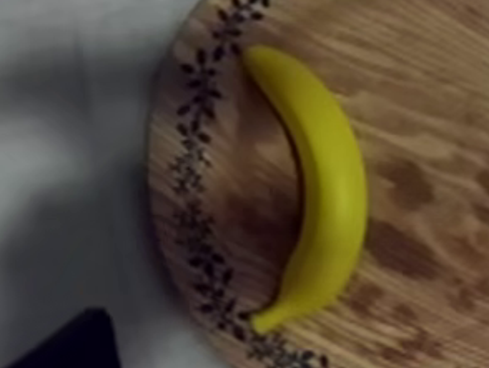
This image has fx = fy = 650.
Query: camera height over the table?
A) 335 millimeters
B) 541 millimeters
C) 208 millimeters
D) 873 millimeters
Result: A) 335 millimeters
